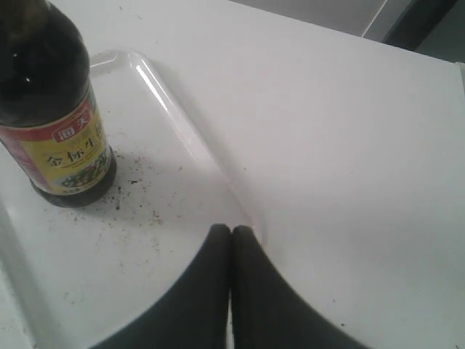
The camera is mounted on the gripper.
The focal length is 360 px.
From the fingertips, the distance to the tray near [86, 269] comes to 0.208 meters.
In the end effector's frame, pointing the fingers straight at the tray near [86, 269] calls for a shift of 0.113 meters to the left and 0.109 meters down.
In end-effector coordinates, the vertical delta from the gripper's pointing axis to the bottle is 0.015 meters up.
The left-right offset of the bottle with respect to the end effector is 0.098 meters to the left.
